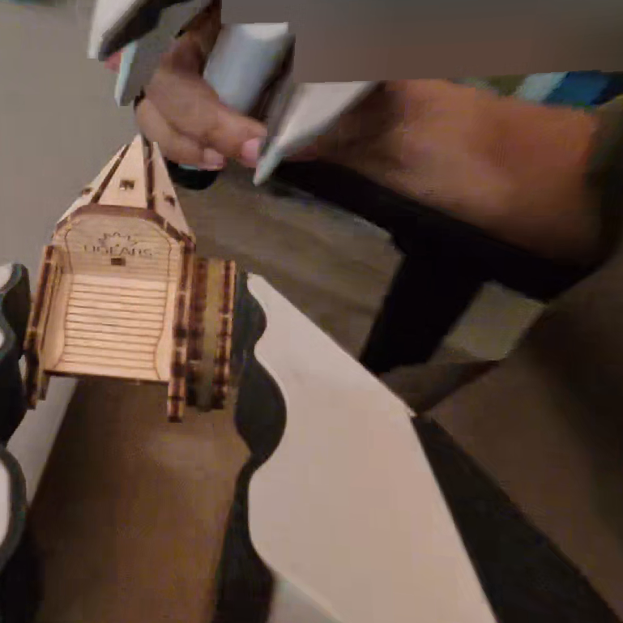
Operator: Let me know the depth of point (156,424). Report lengths in cm.
Robot: Roughly 21.6 centimeters.
Operator: Who's closer to the camera, point (116,207) or point (39,501)?
Robot: Point (116,207).
Operator: distance camera point (522,267)
Report lengths in cm.
Robot: Roughly 42.4 centimeters.
Operator: How far off is point (539,117) from whoever took this picture? Report lengths in cm.
Robot: Roughly 39.6 centimeters.
Operator: Length of the straight line joining point (116,207) and point (156,424)? Report lengths in cm.
Robot: Roughly 10.7 centimeters.
